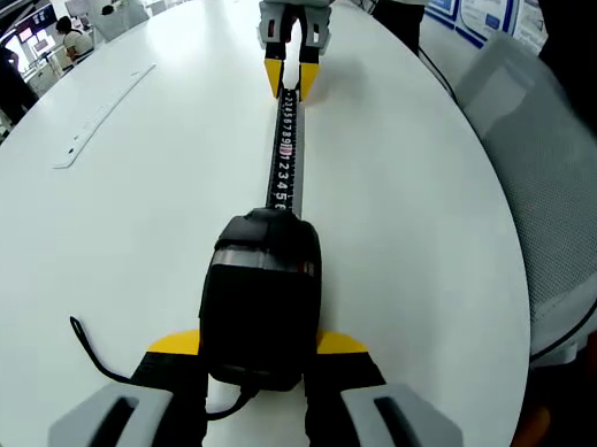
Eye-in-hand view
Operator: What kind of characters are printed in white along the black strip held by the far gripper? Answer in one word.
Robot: Numbers
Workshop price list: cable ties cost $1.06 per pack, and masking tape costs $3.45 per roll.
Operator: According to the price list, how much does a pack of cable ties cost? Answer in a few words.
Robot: $1.06 per pack
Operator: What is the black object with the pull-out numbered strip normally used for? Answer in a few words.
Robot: Measuring lengths
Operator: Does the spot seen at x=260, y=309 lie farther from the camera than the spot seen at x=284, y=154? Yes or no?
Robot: No.
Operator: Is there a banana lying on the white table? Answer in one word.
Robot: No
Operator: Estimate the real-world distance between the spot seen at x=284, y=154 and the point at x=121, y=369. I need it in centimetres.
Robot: 22.4 cm.
